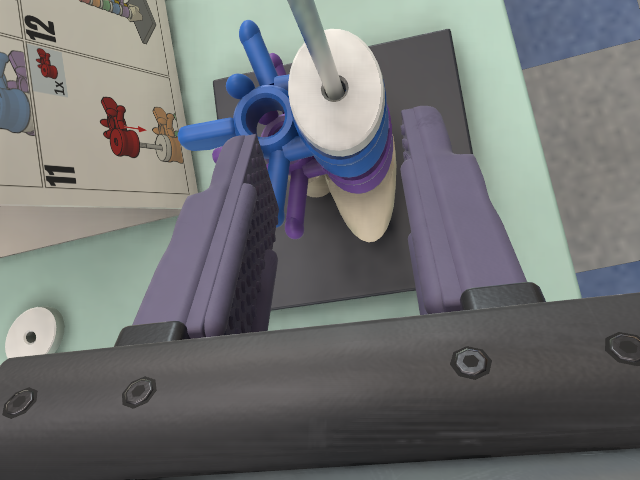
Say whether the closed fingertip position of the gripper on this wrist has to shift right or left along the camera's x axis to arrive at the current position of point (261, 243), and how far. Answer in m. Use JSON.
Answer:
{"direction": "left", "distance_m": 0.021}

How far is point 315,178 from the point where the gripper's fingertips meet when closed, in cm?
10.7

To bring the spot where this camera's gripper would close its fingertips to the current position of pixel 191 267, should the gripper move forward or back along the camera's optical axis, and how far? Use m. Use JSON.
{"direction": "back", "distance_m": 0.051}

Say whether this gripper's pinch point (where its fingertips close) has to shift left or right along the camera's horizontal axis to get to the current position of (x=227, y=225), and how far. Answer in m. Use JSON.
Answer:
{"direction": "left", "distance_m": 0.025}

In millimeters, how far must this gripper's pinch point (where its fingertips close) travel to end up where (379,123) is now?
31

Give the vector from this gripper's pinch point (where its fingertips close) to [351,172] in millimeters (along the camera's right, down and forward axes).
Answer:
(8, -3, 47)

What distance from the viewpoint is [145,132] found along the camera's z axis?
30.3 centimetres

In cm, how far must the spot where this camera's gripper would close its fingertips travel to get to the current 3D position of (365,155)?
3.2

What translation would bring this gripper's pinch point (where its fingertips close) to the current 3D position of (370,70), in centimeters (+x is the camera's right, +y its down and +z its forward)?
(1.3, -3.5, 1.9)

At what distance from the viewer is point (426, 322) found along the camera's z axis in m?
0.07

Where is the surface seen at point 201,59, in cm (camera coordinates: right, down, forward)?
(-8.0, -12.2, 33.7)

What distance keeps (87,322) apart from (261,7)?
0.791ft

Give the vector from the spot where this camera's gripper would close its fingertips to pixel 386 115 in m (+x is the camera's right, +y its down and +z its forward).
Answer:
(0.022, -0.026, 0.046)

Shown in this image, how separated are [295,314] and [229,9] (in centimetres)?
20.9

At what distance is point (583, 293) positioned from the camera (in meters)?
1.02

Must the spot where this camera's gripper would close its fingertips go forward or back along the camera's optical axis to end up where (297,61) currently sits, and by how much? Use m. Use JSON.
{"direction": "forward", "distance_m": 0.024}

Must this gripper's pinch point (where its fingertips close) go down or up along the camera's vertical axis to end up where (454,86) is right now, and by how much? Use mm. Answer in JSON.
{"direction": "up", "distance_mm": 66}

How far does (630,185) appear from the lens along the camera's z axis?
1025 mm

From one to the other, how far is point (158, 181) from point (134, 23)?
0.10 metres

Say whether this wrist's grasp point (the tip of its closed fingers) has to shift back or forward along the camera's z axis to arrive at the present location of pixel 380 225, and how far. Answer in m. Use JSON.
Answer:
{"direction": "forward", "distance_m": 0.099}
